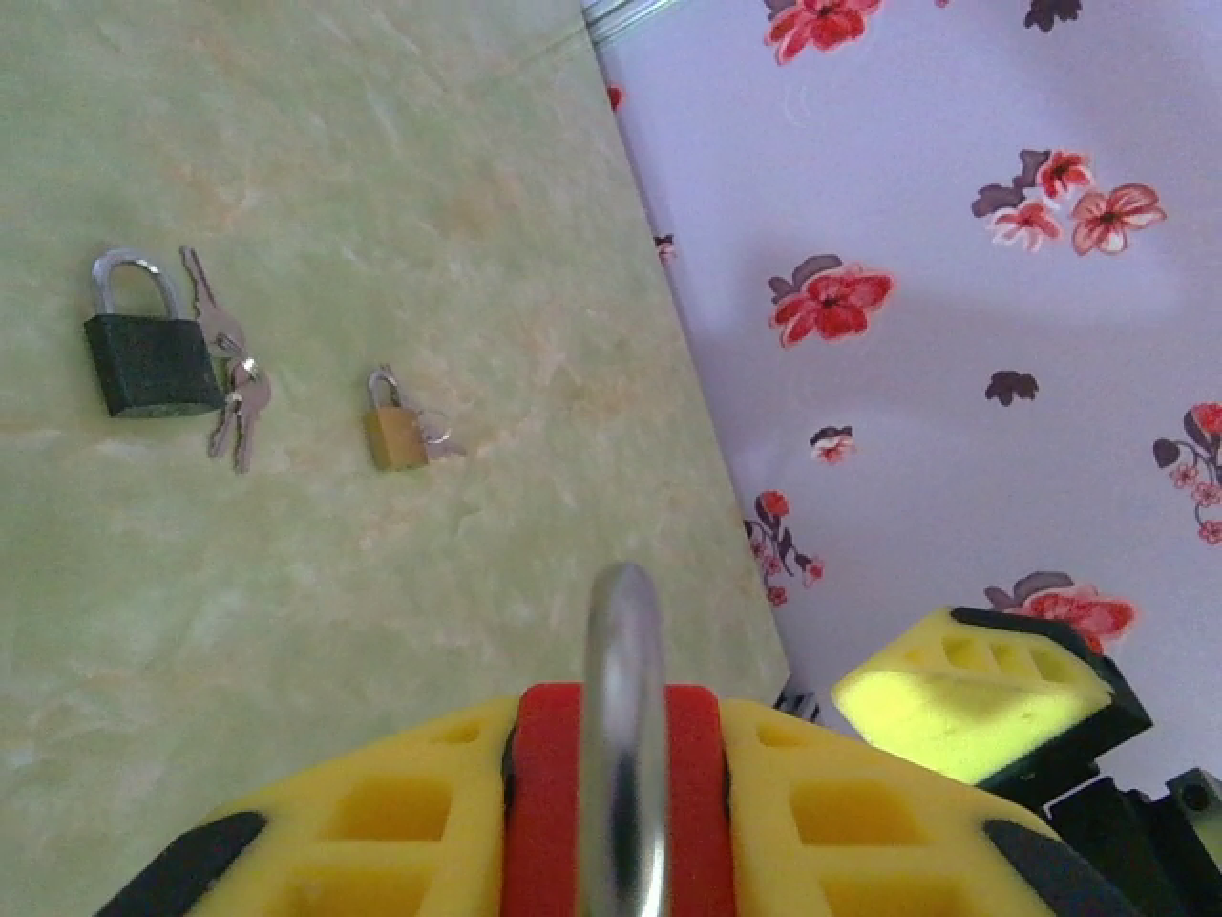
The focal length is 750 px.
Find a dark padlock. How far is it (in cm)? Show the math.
Position in the image: (155, 363)
Edges: (120, 249), (169, 414)
Apparent size = √((169 - 120)² + (414 - 249)²) = 172 px
Physical size ≈ 5.2 cm
Depth = focal length · physical size / apparent size = 750 · 5.2 / 172 = 22.7 cm
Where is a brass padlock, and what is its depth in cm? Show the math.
Position in the image: (392, 425)
Edges: (375, 370), (405, 469)
Apparent size = √((405 - 375)² + (469 - 370)²) = 103 px
Physical size ≈ 4.4 cm
Depth = focal length · physical size / apparent size = 750 · 4.4 / 103 = 32.0 cm
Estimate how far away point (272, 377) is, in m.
0.267
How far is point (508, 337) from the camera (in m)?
0.426
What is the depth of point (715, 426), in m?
0.786
